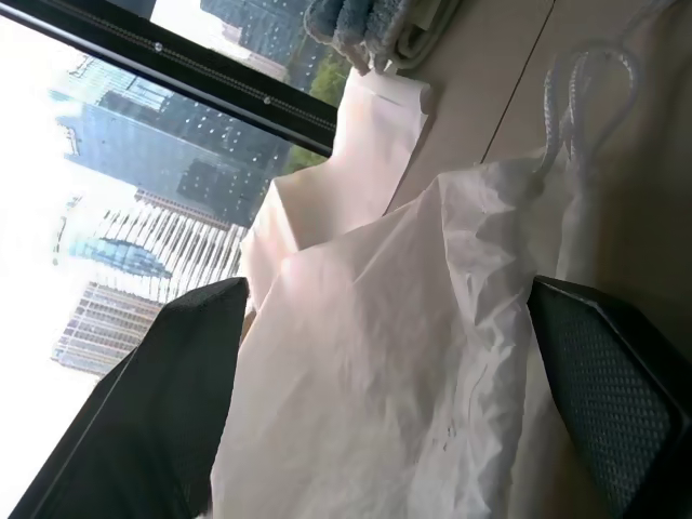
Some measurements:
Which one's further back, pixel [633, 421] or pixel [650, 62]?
pixel [650, 62]

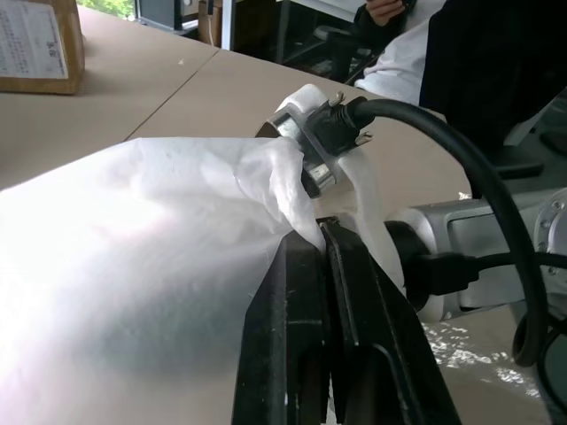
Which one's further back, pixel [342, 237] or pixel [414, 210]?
pixel [414, 210]

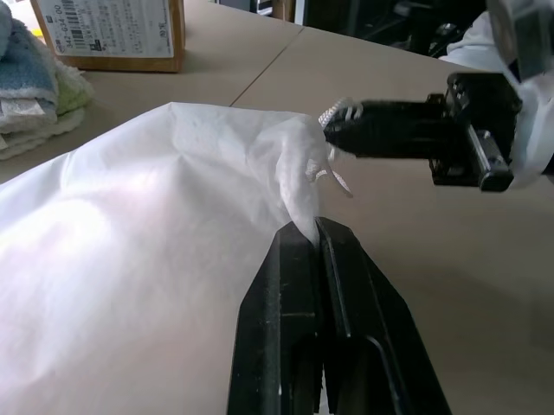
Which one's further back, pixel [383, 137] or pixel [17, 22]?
pixel [17, 22]

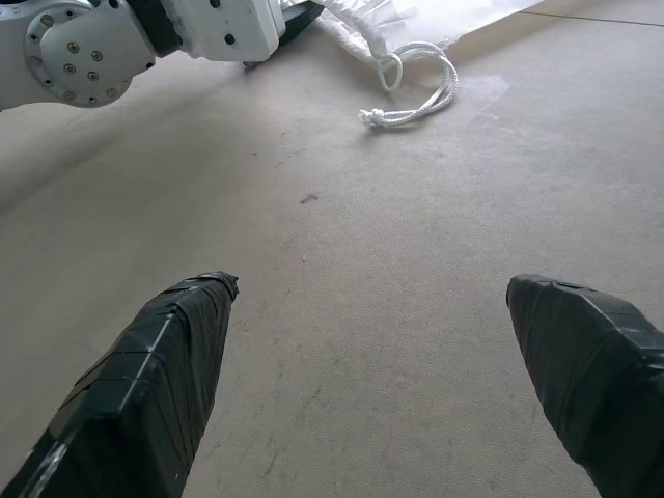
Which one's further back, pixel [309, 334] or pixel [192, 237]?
pixel [192, 237]

